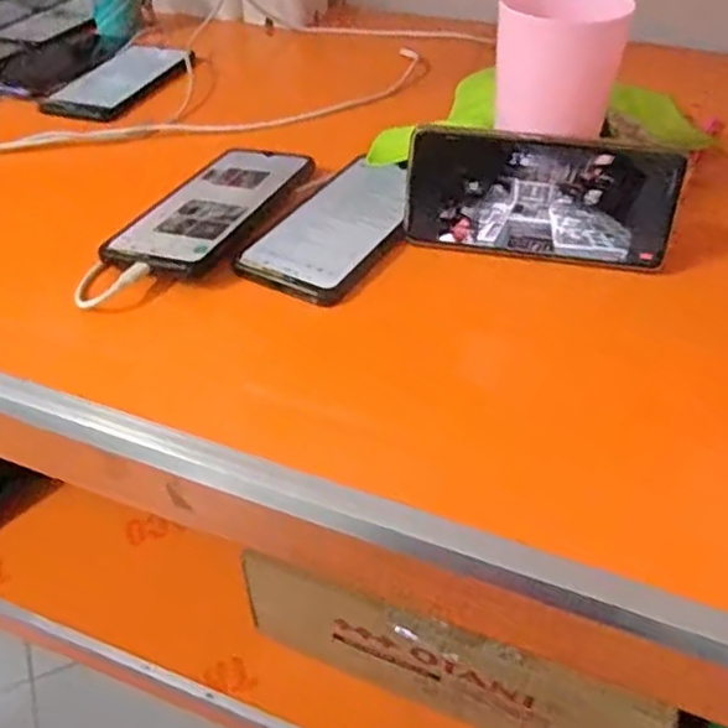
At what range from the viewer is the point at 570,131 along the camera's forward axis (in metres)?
0.472

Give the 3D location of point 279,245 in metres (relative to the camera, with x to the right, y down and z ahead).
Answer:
(-0.057, -0.080, 0.519)

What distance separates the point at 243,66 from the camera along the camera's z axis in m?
0.904

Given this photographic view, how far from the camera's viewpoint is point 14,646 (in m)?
1.240

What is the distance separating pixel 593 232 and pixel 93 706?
1.066m

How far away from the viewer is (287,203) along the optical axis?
1.791ft

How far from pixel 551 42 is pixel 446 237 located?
13.3 centimetres

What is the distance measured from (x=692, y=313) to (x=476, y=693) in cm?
60.1

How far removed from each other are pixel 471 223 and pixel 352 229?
0.091m

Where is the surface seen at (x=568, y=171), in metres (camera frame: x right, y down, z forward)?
(0.127, -0.120, 0.479)

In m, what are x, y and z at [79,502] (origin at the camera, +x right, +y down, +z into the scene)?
(-0.444, 0.216, 1.203)

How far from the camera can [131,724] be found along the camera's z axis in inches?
45.53

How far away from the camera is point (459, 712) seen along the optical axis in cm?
93.6

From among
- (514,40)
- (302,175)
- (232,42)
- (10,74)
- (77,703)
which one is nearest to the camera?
(514,40)

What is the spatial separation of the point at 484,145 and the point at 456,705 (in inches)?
27.62

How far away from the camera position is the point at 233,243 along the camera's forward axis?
0.499 meters

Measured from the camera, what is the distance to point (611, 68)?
1.492 ft

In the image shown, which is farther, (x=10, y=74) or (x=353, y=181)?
(x=10, y=74)

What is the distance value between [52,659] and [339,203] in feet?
3.301

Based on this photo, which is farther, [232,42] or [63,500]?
[63,500]

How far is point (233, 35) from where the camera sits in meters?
0.879

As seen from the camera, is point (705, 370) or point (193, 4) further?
point (193, 4)

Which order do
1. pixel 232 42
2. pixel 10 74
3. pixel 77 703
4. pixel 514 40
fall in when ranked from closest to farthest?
1. pixel 514 40
2. pixel 10 74
3. pixel 232 42
4. pixel 77 703
